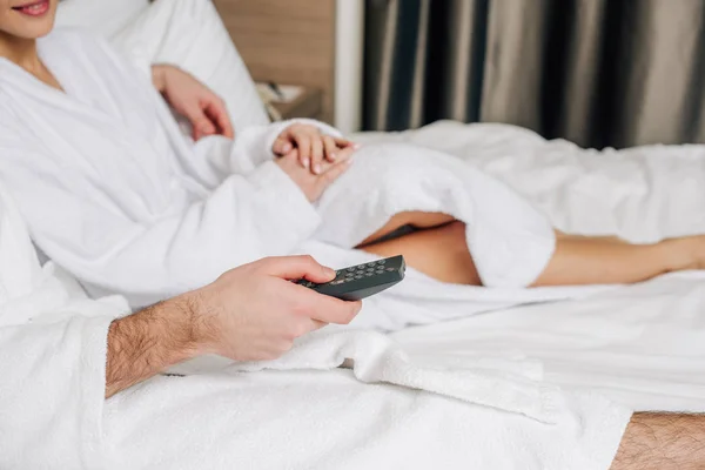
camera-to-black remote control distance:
45.9 inches
